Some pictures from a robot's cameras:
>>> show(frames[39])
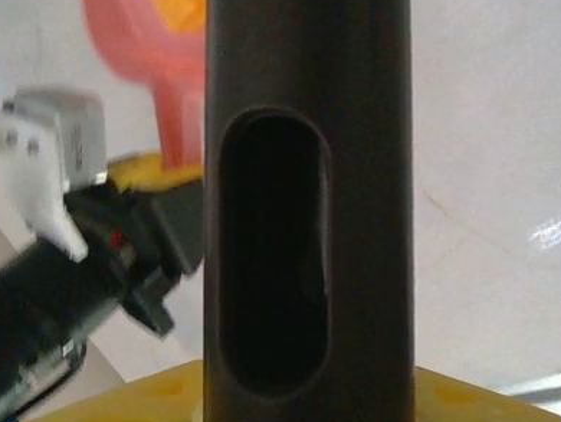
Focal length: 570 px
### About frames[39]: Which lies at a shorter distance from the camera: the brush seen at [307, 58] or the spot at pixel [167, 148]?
The closer one is the brush seen at [307, 58].

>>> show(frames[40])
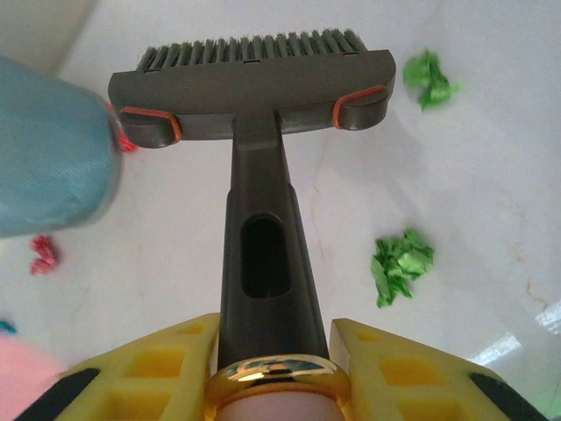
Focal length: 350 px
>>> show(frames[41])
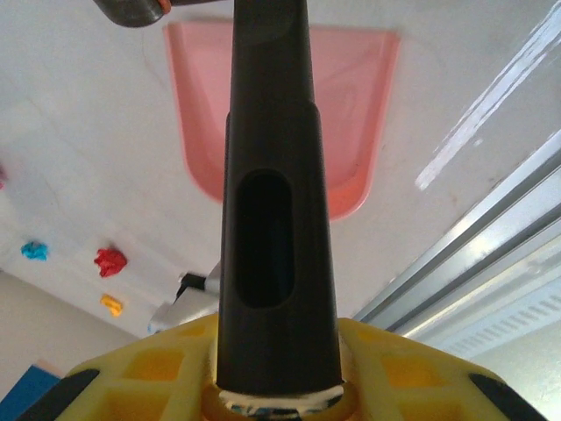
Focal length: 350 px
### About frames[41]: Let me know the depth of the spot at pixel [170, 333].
It's 81 mm away.

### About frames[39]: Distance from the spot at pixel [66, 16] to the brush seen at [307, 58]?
Around 443 mm.

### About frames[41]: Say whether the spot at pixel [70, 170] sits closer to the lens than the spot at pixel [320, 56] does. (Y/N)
N

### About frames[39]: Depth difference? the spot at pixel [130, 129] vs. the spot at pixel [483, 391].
383 mm farther.

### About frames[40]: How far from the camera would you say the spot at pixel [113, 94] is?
It's about 157 mm away.

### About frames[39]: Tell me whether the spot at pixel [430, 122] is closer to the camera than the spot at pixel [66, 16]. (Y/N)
Y

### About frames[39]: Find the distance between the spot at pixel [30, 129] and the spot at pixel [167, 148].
Straight line: 99 mm.

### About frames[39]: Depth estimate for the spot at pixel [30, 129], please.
Somewhere near 249 mm.

